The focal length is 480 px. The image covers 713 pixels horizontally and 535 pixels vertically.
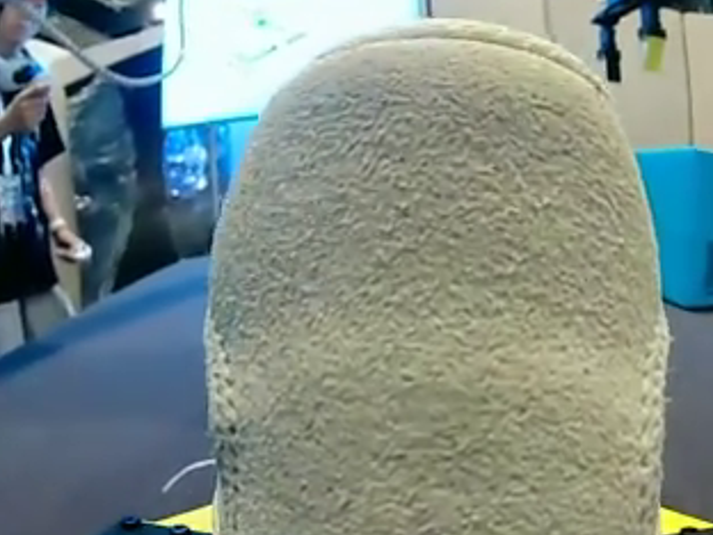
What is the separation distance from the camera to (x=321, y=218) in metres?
0.066

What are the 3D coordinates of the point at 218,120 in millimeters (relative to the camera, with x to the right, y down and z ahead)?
(-562, -590, 1813)

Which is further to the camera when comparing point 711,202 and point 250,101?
point 250,101

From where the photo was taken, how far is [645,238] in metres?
0.063

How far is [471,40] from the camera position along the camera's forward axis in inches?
2.69

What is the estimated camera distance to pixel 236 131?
2.142 metres

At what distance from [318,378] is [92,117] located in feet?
8.903

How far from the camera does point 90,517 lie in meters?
0.153

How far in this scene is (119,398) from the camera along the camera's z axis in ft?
0.890

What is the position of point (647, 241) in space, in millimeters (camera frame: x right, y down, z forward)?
(44, -5, 63)

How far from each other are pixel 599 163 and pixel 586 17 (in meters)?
2.543

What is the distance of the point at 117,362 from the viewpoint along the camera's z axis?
0.340 meters

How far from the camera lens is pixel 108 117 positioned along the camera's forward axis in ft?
7.261

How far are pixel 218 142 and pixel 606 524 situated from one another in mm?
2293

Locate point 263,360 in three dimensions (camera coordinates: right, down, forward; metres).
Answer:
(-0.013, 0.012, 0.065)

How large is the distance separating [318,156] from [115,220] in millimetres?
2512

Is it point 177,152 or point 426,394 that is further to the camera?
point 177,152

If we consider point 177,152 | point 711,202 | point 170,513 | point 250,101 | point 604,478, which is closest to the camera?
point 604,478

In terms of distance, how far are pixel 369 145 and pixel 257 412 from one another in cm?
4.0

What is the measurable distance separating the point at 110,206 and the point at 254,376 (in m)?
2.542

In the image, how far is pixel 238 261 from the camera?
0.229ft

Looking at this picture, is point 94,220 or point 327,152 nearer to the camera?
point 327,152

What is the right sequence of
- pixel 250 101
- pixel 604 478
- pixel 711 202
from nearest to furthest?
pixel 604 478 < pixel 711 202 < pixel 250 101
